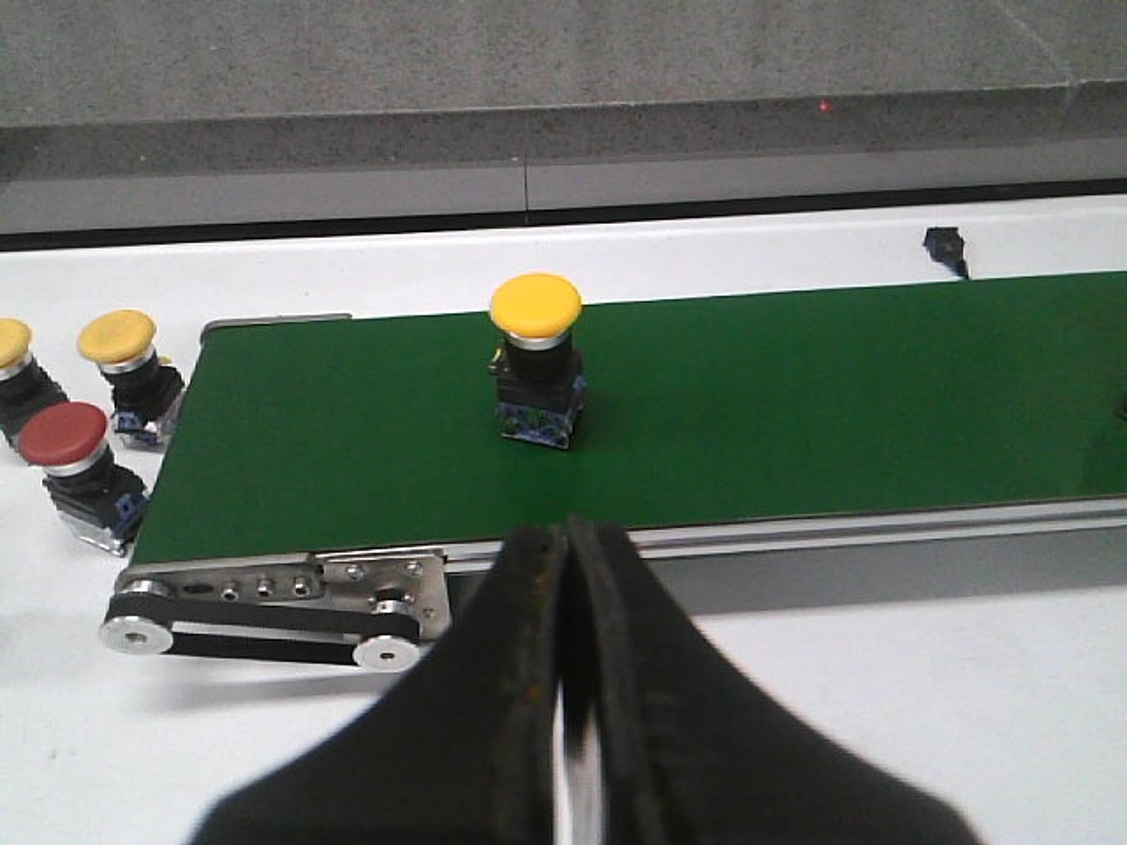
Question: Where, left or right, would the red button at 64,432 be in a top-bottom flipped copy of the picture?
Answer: left

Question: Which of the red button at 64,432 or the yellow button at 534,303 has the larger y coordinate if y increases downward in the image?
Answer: the red button

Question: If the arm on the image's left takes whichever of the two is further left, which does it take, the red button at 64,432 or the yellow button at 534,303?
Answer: the red button

